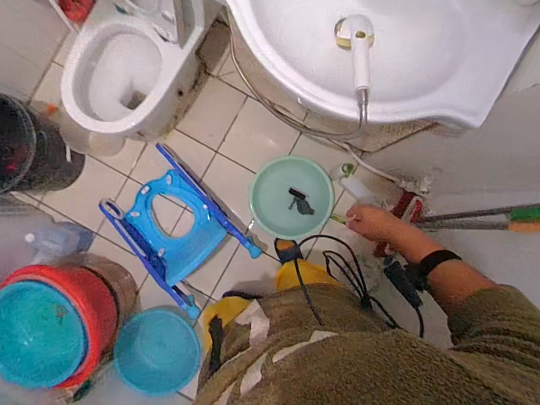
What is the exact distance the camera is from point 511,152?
34.83 inches

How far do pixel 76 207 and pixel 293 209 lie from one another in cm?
114.4

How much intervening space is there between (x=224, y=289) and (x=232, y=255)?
0.576ft

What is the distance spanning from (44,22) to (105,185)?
2.525 ft

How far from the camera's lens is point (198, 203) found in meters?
1.460

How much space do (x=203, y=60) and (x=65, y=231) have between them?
3.311 ft

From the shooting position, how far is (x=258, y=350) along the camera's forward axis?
0.410 metres

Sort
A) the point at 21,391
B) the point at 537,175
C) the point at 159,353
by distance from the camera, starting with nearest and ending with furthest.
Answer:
the point at 537,175
the point at 21,391
the point at 159,353

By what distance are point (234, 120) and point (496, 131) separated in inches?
42.26

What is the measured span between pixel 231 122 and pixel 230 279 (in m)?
0.792

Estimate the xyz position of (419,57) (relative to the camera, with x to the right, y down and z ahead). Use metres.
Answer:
(0.335, -0.326, 0.717)

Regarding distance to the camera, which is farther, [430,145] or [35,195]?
[35,195]

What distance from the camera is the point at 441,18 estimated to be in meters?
0.674

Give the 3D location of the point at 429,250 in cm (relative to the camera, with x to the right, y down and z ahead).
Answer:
(24.8, 7.5, 50.1)

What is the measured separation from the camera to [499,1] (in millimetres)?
640

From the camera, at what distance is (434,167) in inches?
47.89

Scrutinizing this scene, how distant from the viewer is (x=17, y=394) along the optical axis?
1.047 meters

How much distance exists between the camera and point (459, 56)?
0.664 m

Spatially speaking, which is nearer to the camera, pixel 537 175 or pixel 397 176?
pixel 537 175

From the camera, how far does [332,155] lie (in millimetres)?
1803

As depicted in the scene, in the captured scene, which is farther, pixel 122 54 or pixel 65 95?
pixel 122 54

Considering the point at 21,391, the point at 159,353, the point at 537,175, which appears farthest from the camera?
the point at 159,353

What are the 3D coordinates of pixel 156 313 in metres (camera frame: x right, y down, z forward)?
(-0.555, 0.541, 1.489)
